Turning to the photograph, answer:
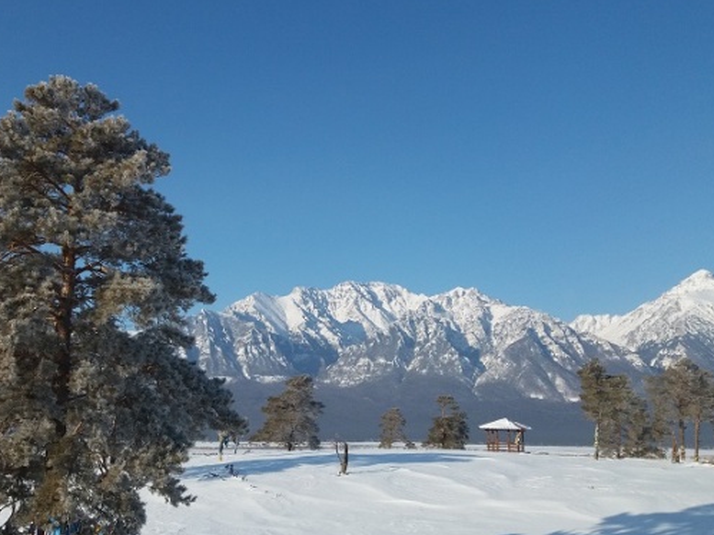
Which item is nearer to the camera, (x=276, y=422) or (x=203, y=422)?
(x=203, y=422)

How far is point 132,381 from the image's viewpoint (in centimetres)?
1349

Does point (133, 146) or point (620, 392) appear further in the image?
point (620, 392)

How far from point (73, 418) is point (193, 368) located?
291 centimetres

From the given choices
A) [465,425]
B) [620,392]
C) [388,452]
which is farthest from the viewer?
[465,425]

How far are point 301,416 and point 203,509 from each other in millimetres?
37006

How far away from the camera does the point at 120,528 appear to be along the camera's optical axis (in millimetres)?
12503

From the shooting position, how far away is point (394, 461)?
1797 inches

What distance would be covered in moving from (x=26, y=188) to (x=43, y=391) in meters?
4.58

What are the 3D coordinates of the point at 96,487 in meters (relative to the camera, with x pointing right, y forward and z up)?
(-4.88, 11.99, -4.11)

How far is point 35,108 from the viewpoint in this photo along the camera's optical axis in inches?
556

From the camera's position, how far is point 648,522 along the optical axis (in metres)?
30.1

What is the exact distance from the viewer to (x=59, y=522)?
12.2 meters

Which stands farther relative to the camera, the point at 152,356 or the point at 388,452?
the point at 388,452

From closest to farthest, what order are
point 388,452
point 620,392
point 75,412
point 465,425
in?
point 75,412 → point 388,452 → point 620,392 → point 465,425

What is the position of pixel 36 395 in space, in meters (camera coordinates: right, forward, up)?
(-6.39, 12.62, -2.56)

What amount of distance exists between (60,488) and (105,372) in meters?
2.27

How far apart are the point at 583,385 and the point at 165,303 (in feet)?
205

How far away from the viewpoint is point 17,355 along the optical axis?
1282cm

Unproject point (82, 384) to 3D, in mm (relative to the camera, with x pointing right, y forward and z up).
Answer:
(-5241, 12144, -2226)

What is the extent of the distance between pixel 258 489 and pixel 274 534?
7675 mm

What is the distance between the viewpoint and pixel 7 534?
12.6 metres

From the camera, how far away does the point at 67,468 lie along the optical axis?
12.1 meters
